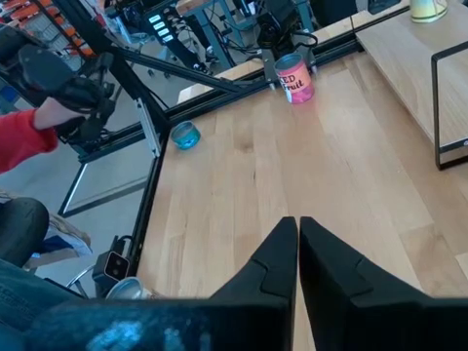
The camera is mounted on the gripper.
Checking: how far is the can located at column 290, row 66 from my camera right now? It's about 64.2 cm away.
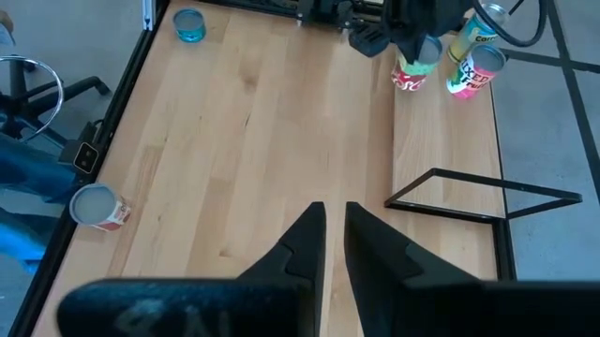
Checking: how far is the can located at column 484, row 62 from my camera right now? It's about 54.3 cm away.
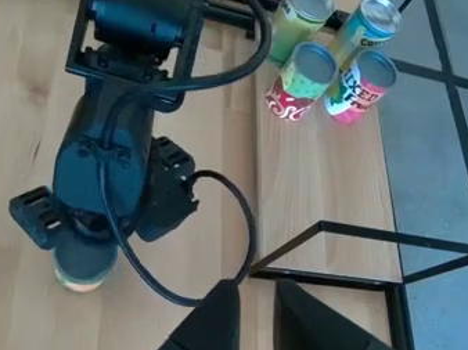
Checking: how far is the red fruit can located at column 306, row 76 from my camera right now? It's about 55.6 cm away.
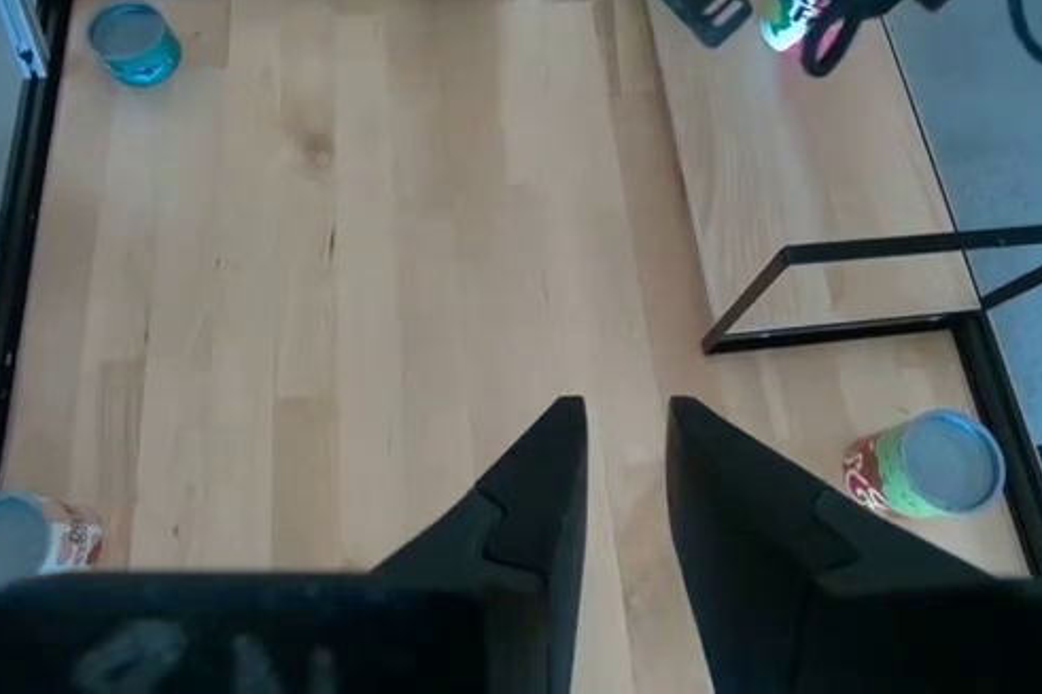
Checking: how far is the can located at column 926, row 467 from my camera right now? It's about 42.5 cm away.
